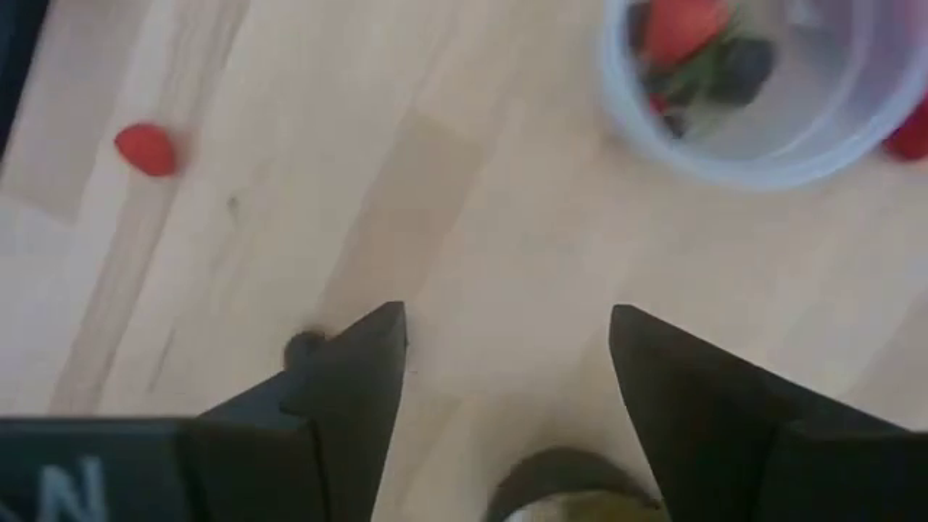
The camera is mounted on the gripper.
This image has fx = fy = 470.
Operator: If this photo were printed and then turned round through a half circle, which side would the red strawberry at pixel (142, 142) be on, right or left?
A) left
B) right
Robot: B)
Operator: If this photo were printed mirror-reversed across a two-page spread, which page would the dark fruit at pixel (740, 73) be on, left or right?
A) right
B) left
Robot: B)
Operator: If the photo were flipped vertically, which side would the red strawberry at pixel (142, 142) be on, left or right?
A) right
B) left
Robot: B)
